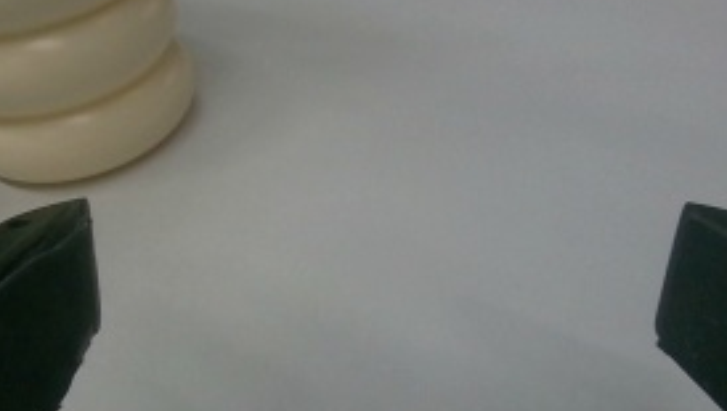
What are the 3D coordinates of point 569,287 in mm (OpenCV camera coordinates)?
(62, 25, 181)

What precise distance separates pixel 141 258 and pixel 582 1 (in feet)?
0.87

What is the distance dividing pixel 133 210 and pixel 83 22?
7.0 centimetres

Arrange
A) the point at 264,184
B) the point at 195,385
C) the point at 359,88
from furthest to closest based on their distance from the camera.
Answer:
the point at 359,88
the point at 264,184
the point at 195,385

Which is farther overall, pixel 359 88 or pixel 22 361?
pixel 359 88

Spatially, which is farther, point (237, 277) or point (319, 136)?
point (319, 136)

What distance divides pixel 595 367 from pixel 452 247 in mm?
55

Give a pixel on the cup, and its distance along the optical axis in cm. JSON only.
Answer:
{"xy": [27, 19], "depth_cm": 17.5}

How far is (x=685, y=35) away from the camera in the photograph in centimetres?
28.8

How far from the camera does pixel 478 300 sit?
17.9cm

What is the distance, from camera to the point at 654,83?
0.26m

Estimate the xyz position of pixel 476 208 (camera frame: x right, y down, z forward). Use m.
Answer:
(0.039, 0.001, 0.208)

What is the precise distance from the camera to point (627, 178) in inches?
8.48

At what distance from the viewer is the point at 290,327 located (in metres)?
0.17

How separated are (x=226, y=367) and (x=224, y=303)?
0.02 metres

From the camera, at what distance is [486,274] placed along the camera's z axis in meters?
0.19

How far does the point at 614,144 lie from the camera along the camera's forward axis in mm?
230

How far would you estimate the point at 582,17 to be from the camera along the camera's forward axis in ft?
1.01
